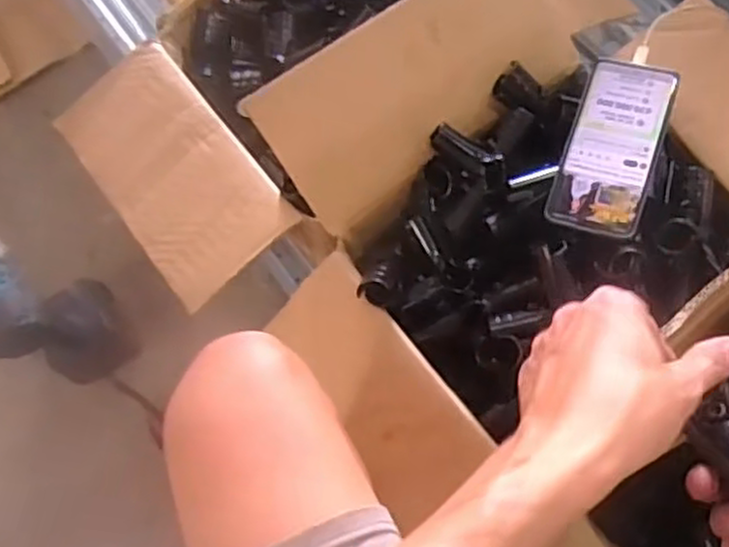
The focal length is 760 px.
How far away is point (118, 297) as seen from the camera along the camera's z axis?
95.5cm

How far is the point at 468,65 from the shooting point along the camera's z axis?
0.69m

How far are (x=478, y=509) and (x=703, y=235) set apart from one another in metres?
0.43

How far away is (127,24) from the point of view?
3.143 feet

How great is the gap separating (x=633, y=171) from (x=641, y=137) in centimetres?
3.1

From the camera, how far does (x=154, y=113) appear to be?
749 millimetres

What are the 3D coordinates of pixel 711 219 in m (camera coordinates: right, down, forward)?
(0.297, -0.047, 0.621)

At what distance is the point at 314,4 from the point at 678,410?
0.59m

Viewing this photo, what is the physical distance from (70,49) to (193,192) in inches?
21.42

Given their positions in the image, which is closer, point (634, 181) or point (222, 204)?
point (634, 181)

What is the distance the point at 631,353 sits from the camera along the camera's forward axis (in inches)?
13.02

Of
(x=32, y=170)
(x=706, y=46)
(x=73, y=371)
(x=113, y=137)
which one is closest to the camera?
(x=706, y=46)

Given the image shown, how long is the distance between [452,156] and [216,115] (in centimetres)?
23.3

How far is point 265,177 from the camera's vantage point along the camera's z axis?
70.7cm

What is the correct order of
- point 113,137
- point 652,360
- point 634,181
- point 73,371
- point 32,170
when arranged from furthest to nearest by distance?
point 32,170, point 73,371, point 113,137, point 634,181, point 652,360

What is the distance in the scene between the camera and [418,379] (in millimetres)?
624

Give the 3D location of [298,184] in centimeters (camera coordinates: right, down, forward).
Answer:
(-5.5, -7.7, 66.8)

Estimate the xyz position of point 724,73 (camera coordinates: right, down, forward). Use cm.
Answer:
(34.0, -18.9, 68.2)

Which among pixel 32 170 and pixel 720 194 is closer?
pixel 720 194

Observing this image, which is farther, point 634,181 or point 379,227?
point 379,227

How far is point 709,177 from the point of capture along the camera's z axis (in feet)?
2.07

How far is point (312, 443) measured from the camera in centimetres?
45.2

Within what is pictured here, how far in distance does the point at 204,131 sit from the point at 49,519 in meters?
0.47
